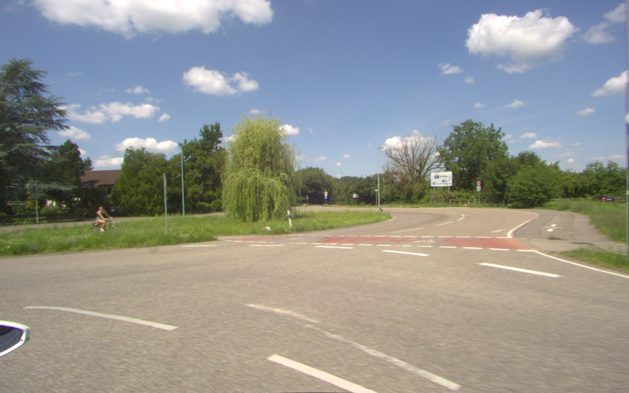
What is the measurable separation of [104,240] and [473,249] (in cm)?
1424

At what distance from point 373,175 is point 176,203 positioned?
4791 centimetres

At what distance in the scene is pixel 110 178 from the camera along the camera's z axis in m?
47.7

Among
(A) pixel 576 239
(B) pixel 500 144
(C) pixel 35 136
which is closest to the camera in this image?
(A) pixel 576 239

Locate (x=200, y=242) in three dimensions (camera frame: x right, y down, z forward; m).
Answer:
(-5.24, 1.76, 14.78)

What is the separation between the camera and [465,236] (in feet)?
44.0

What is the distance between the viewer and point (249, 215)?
27.5 metres

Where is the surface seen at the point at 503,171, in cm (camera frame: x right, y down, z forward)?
(2122, -333, 3631)

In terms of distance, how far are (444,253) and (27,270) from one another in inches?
442

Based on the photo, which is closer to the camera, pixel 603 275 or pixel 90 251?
pixel 603 275

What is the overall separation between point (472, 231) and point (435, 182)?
119 feet

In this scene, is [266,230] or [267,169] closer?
[266,230]

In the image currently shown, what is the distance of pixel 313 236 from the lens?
16.2 m

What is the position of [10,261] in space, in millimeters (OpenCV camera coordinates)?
(-9835, 1838, 10403)

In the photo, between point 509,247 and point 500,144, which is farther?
point 500,144

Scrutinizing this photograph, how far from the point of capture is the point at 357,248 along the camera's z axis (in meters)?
10.9

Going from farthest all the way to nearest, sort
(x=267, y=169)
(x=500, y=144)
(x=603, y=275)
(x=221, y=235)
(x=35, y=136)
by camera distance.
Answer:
(x=500, y=144), (x=35, y=136), (x=267, y=169), (x=221, y=235), (x=603, y=275)

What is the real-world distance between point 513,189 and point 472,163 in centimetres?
2763

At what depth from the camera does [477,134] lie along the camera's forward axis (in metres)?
59.8

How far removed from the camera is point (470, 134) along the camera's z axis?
194ft

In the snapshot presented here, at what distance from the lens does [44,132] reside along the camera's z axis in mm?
33250

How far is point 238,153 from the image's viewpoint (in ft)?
92.5

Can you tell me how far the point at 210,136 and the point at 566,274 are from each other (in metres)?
58.5
